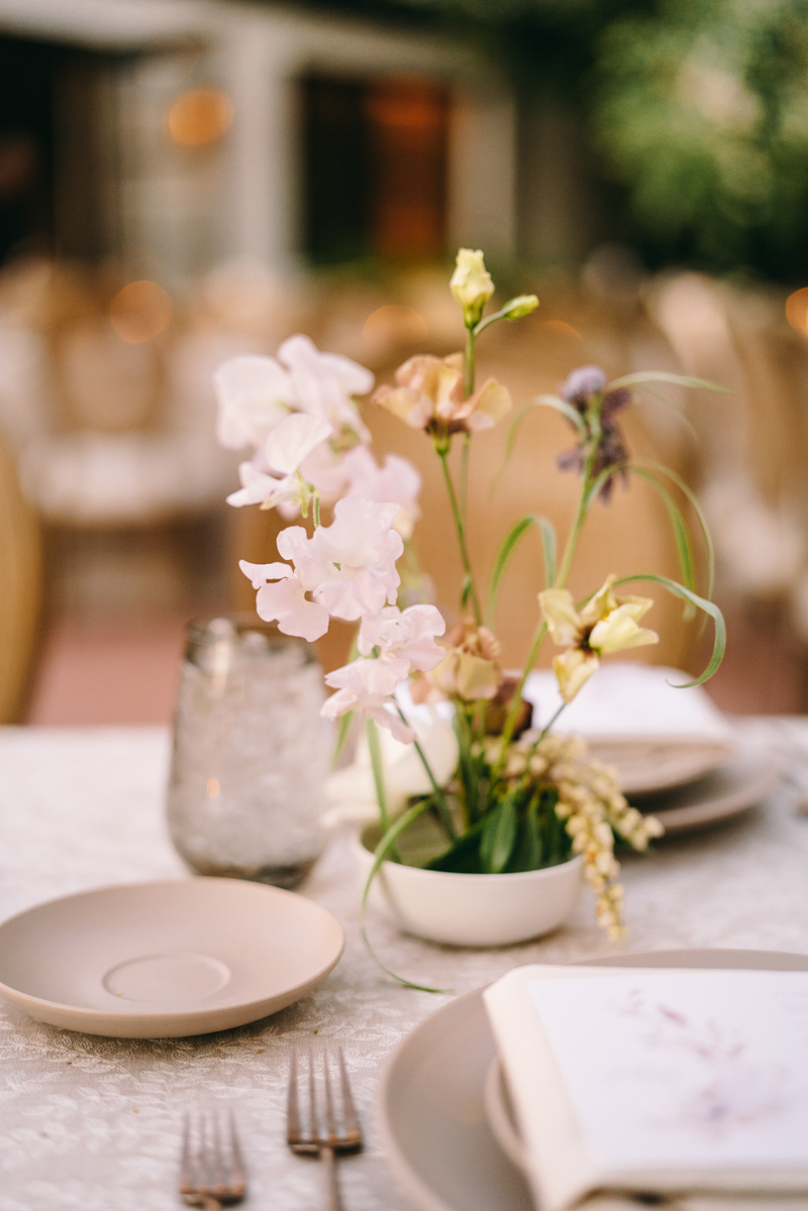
The white linen napkin at (630, 704) nearer to the lens than the white ceramic bowl vase?

no

Find the distance between the point at (267, 789) and the camera. [cm]

90.4 cm

How far into the scene is the point at (231, 726), counting from the camera in cm?

90.1 cm

What is the distance between the camera and the point at (104, 981) in cm?

79.4 cm

How far apart, point to point, are the point at (267, 789) and the white linen napkin at (630, 704) in cm?

29.3 cm

Find the depth of the point at (541, 839). [cm]

85.7 cm

Could you work out the distance between the point at (104, 981) and the white ceramic bowl vase at (472, 900) in cm?

18.6 cm

